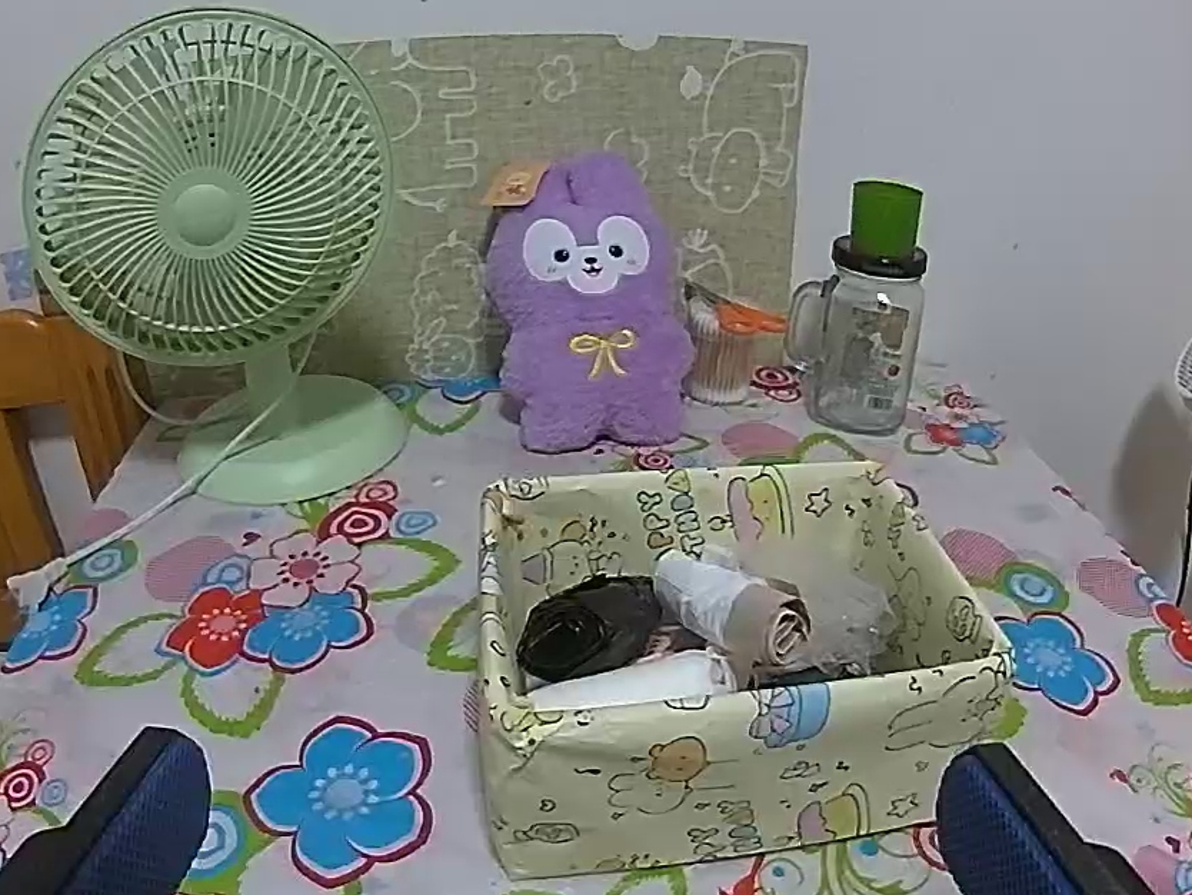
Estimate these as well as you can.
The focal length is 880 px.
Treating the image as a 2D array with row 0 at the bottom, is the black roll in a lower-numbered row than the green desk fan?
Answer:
yes
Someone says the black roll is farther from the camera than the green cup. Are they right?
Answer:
no
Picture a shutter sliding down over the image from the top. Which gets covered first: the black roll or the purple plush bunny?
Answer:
the purple plush bunny
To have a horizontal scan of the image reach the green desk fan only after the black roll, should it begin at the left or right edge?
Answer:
right
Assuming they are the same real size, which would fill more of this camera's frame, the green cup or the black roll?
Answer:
the black roll
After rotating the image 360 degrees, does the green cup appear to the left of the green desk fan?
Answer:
no
